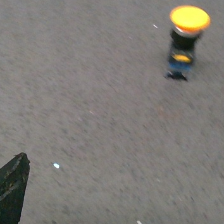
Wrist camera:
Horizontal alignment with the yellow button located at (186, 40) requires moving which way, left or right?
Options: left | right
right

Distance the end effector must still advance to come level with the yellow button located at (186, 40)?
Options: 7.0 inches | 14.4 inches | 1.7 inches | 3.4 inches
7.0 inches

